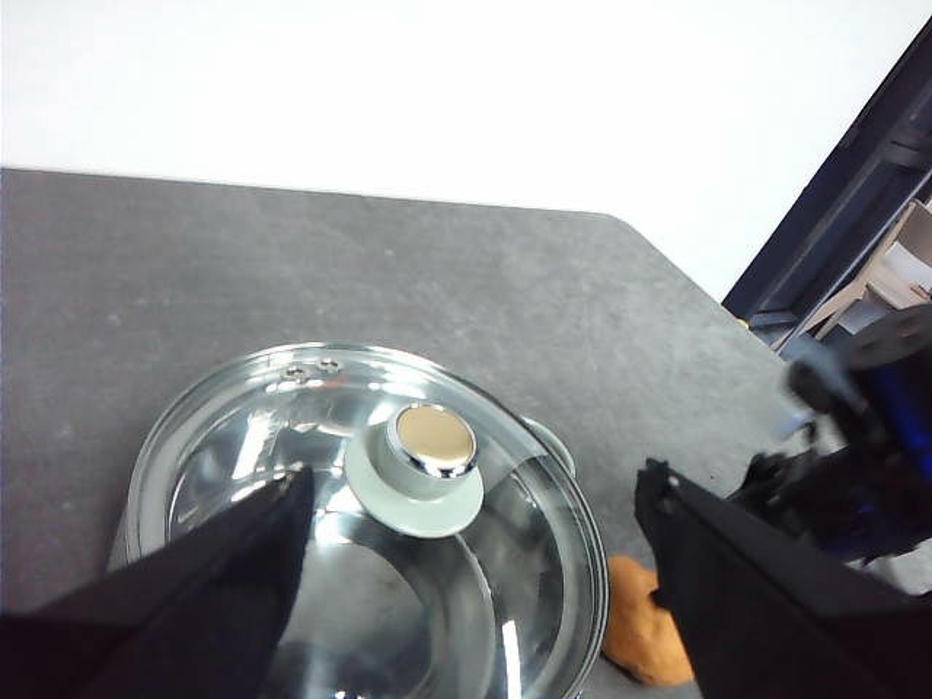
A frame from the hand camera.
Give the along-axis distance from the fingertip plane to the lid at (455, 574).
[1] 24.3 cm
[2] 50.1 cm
1
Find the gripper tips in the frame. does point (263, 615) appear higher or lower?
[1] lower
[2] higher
1
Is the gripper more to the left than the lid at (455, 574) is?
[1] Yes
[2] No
2
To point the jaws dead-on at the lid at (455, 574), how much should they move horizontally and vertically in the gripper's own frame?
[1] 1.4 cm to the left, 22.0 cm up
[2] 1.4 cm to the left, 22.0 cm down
2
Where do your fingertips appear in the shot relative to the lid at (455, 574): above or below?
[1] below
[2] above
2
